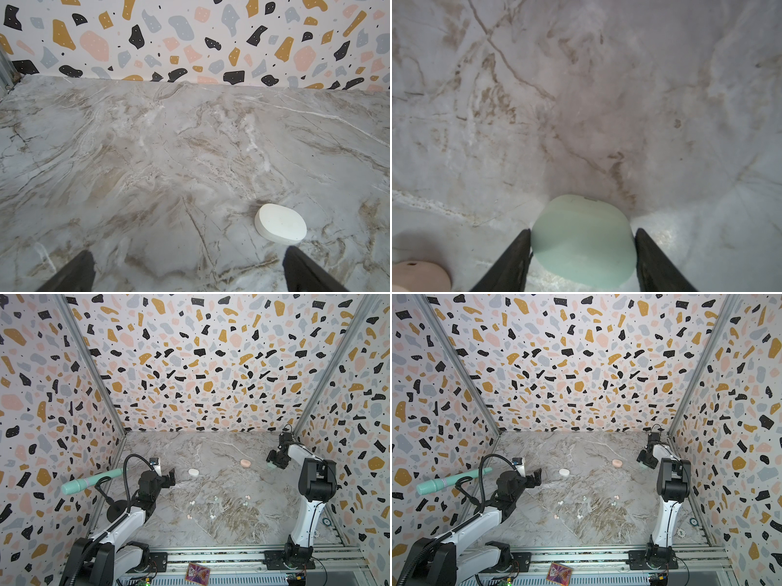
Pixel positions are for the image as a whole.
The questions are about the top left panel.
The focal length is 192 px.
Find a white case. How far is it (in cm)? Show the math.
Location: (280, 223)
Opposite edges: (274, 242), (286, 207)
Apparent size = sqrt((286 - 274)^2 + (242 - 207)^2) = 37 px
Real size: about 4.4 cm
Distance = focal length * real size / apparent size = 192 * 4.4 / 37 = 22.8 cm
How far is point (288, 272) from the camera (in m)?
0.090
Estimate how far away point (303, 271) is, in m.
0.080
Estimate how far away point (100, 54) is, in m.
0.436
